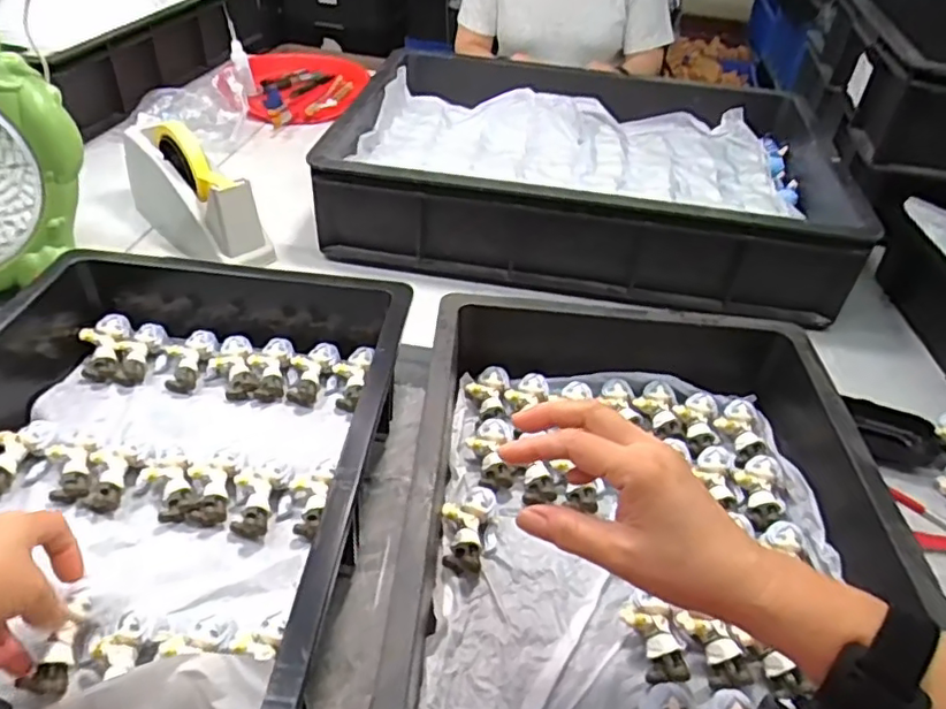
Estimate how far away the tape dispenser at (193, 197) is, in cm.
77.4
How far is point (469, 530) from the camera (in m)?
0.474
